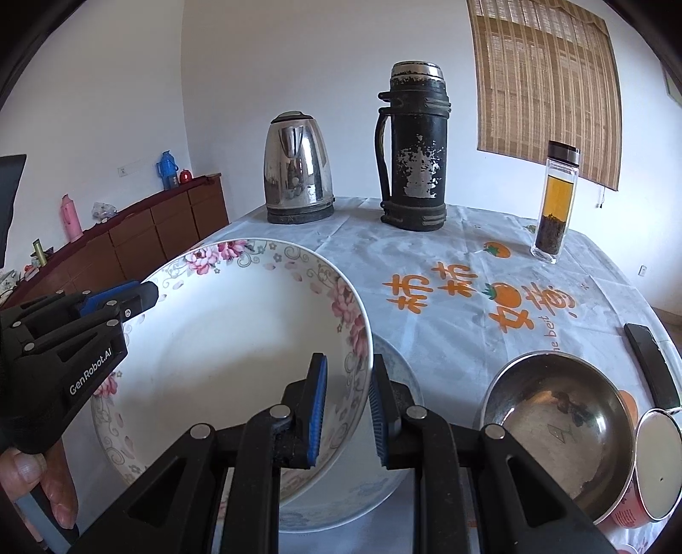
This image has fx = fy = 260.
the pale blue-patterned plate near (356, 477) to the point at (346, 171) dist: 73.5 inches.
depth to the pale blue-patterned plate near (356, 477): 5.2 inches.
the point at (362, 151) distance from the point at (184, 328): 69.6 inches.
